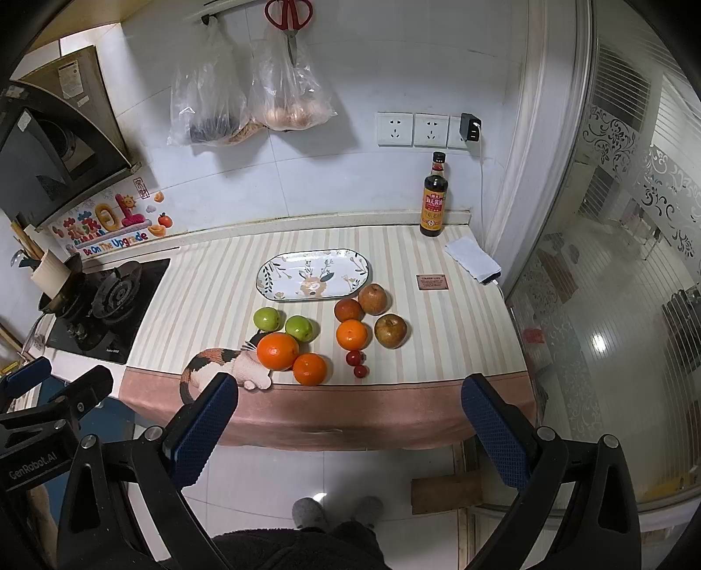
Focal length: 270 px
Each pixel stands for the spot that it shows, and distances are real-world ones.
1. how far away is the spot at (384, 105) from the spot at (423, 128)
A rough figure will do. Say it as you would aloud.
eleven centimetres
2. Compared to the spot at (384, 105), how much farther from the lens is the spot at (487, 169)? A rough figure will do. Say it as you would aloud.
eleven centimetres
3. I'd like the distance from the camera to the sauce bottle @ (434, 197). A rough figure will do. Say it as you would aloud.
sixty-three centimetres
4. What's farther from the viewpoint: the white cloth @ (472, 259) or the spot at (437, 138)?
the white cloth @ (472, 259)
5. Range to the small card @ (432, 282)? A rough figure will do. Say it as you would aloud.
sixty-four centimetres
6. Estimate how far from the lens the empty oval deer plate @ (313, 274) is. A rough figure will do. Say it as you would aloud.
sixty-seven centimetres
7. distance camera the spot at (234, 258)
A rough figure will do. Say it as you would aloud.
seventy-four centimetres
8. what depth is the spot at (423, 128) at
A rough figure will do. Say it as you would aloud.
fifty-four centimetres
